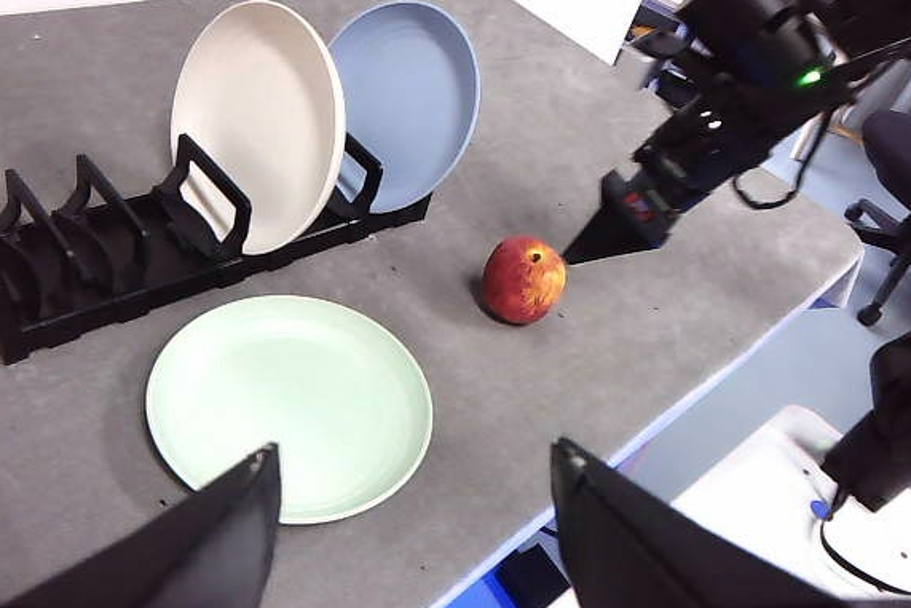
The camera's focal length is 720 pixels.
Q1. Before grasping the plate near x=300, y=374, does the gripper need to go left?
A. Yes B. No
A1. A

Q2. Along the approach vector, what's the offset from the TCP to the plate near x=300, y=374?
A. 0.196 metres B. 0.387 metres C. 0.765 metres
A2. B

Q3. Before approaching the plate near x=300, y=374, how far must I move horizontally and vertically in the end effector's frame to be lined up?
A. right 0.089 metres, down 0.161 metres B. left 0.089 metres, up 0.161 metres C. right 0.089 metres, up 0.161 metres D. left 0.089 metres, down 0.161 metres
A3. D

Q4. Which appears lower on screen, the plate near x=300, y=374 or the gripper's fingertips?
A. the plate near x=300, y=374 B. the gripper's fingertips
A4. B

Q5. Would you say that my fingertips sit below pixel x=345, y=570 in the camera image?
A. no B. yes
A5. A

